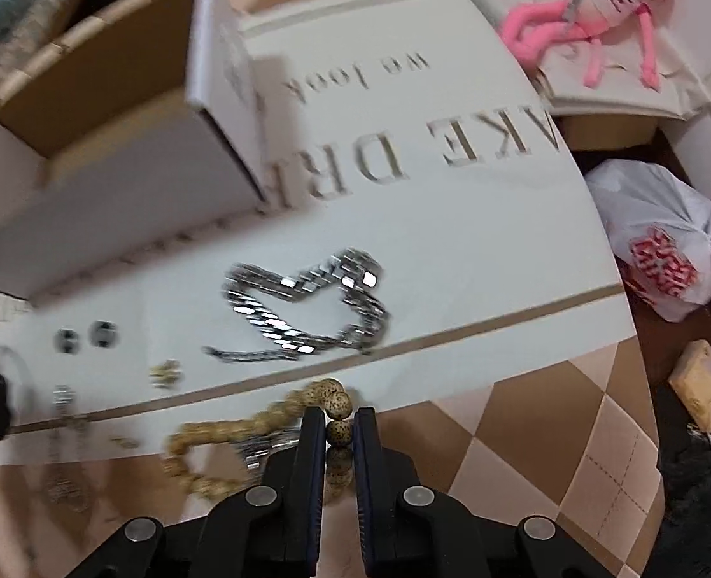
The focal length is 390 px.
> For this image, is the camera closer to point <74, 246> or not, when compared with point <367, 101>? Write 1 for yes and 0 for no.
1
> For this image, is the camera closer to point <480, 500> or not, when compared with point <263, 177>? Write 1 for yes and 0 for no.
1
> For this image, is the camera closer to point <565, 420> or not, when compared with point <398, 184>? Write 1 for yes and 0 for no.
1
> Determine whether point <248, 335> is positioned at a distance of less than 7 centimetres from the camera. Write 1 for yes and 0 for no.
0
